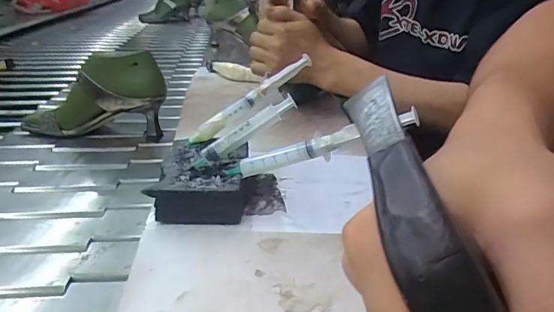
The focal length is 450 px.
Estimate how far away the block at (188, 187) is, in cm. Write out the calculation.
Endpoints: (141, 191), (246, 191)
Physical span ~ 10.3 cm
Apparent span = 246 - 141 = 105 px
Depth = focal length * physical span / apparent span = 450 * 10.3 / 105 = 44.1 cm
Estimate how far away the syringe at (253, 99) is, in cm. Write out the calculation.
Endpoints: (190, 143), (308, 56)
Physical span ~ 16.3 cm
Apparent span = sqrt((308 - 190)**2 + (143 - 56)**2) = 147 px
Depth = focal length * physical span / apparent span = 450 * 16.3 / 147 = 49.9 cm
